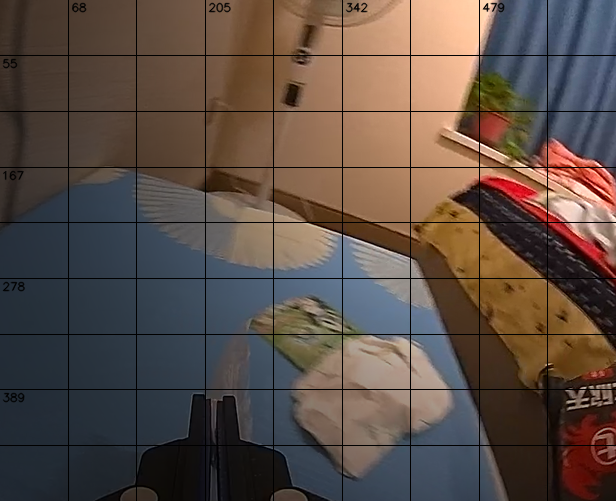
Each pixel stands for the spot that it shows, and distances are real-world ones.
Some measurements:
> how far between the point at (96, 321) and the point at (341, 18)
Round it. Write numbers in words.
one hundred eighteen centimetres
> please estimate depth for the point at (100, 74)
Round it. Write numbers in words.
forty-nine centimetres
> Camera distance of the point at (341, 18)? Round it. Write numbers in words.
one hundred twenty-one centimetres
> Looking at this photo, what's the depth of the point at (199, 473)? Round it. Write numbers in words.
eight centimetres
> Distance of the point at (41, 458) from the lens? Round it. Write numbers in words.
twenty centimetres
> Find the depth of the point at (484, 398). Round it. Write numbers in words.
seventy-five centimetres
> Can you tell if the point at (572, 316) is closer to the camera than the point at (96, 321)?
no
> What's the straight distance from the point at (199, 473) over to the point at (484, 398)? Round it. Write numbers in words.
seventy-eight centimetres
